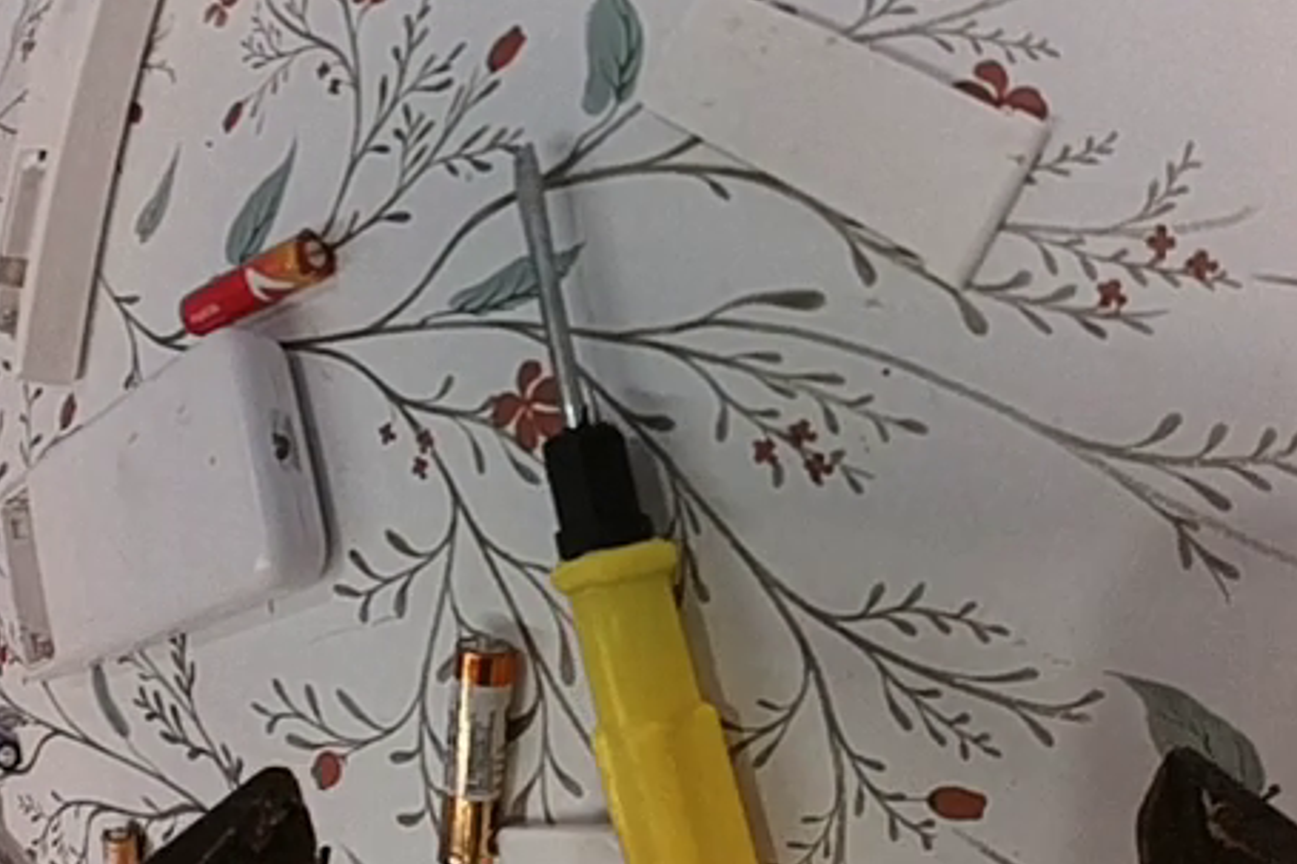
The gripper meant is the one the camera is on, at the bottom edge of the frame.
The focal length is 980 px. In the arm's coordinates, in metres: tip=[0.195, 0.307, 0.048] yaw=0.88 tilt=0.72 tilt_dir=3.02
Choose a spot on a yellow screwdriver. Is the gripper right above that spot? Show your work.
Yellow screwdriver: pixel (654, 791)
Where the gripper would land: (853, 728)
Error right in the picture ≈ -0.023 m
Error up in the picture ≈ -0.006 m
Picture right, in the arm's axes = (cos(yaw), sin(yaw)) = (cos(0.88), sin(0.88)) = (0.637, 0.771)
Picture up, in the arm's axes = (-sin(yaw), cos(yaw)) = (-0.771, 0.637)
Move = error right × picture right + error up × picture up = -0.023 × (0.637, 0.771) + (-0.006) × (-0.771, 0.637) = (-0.010, -0.022) m
New position = tip + move = (0.195, 0.307) + (-0.010, -0.022) = (0.185, 0.285) m
Distance to move = √((-0.010)² + (-0.022)²) = 0.024 m
Lined up (within 0.02 m)? 0.024 ≥ 0.02, so no
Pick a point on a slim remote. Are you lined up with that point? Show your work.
Slim remote: pixel (86, 121)
Where the gripper would land: (853, 728)
Error right in the picture ≈ -0.194 m
Error up in the picture ≈ 0.129 m
Picture right, in the arm's axes = (cos(yaw), sin(yaw)) = (cos(0.88), sin(0.88)) = (0.637, 0.771)
Picture up, in the arm's axes = (-sin(yaw), cos(yaw)) = (-0.771, 0.637)
Move = error right × picture right + error up × picture up = -0.194 × (0.637, 0.771) + 0.129 × (-0.771, 0.637) = (-0.223, -0.067) m
New position = tip + move = (0.195, 0.307) + (-0.223, -0.067) = (-0.028, 0.240) m
Distance to move = √((-0.223)² + (-0.067)²) = 0.233 m
Lined up (within 0.02 m)? 0.233 ≥ 0.02, so no
